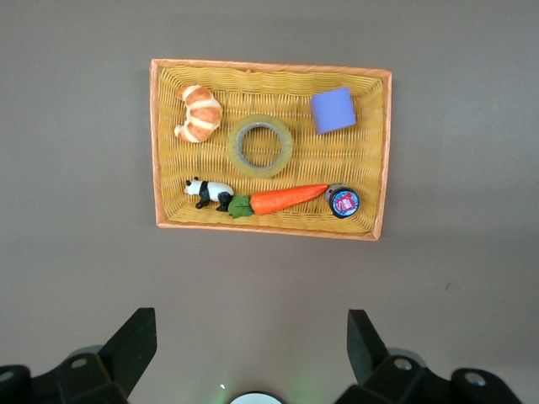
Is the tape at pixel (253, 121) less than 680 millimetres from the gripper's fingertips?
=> yep
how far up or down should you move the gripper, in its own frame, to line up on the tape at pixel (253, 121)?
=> 171 millimetres up
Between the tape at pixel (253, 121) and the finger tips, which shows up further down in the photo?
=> the finger tips
